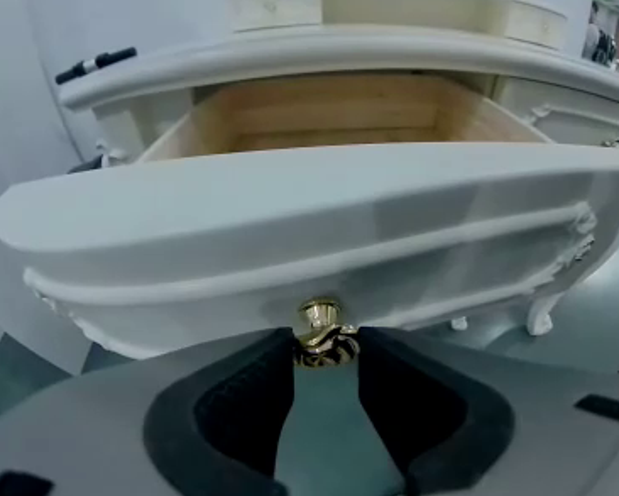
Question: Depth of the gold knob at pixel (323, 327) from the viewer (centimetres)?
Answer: 10.4 centimetres

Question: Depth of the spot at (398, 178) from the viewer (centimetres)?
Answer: 8.4 centimetres

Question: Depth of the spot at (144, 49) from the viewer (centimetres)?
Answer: 44.6 centimetres

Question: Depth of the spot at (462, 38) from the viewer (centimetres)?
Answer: 15.3 centimetres

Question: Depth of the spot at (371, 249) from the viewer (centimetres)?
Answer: 9.6 centimetres

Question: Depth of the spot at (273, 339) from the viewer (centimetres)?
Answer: 8.9 centimetres

